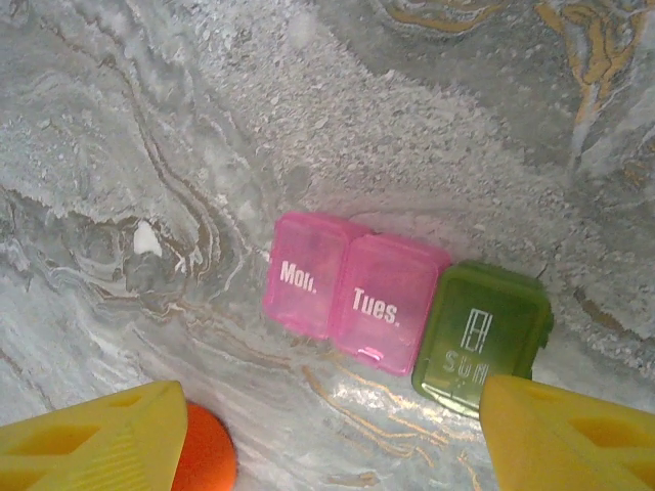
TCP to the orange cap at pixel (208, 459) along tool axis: 5.3 cm
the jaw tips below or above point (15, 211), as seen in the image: Below
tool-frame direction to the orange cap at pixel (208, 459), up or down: Down
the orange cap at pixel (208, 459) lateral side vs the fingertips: Left
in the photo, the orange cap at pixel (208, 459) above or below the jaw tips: Below
